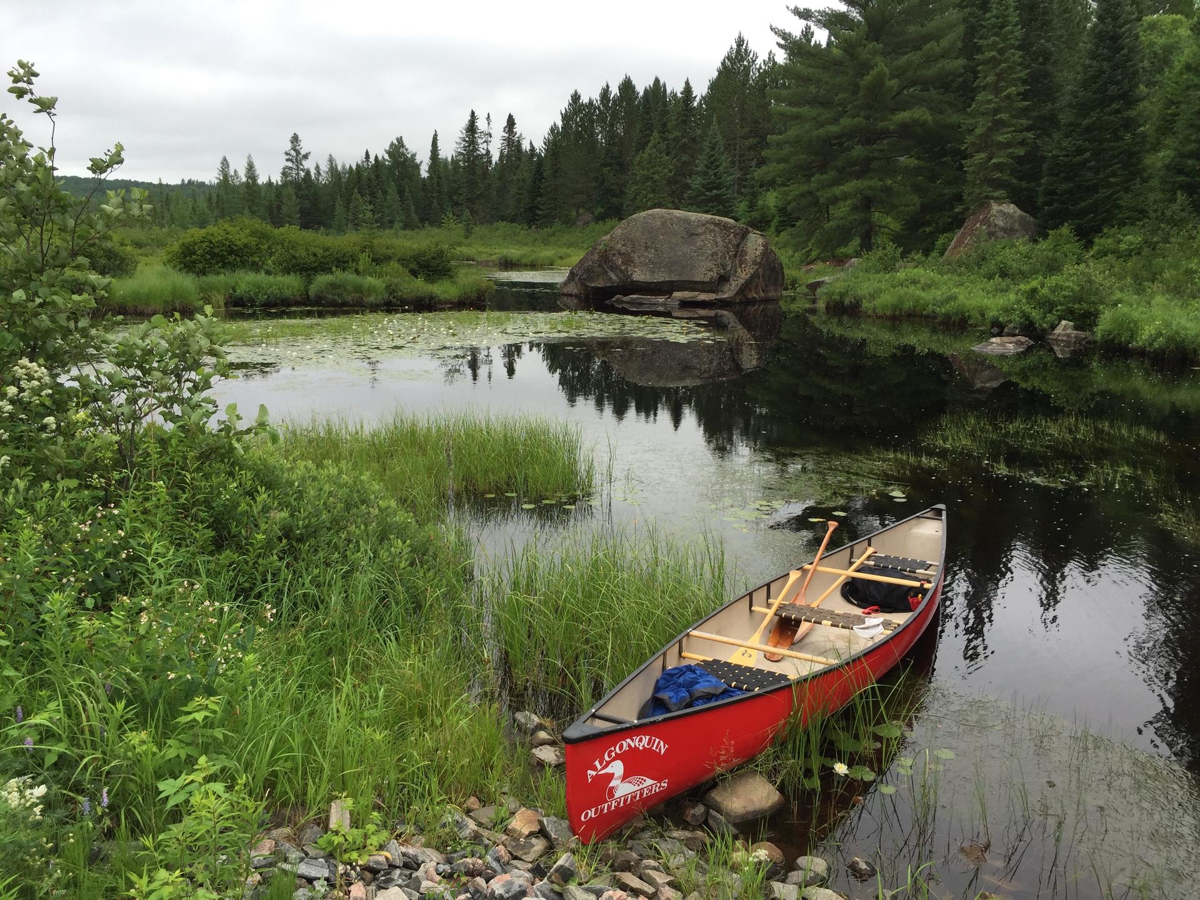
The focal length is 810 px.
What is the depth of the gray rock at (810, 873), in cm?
432.0
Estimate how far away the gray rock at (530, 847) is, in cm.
404.7
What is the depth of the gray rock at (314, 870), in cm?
338.1
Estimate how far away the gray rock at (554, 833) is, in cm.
418.8
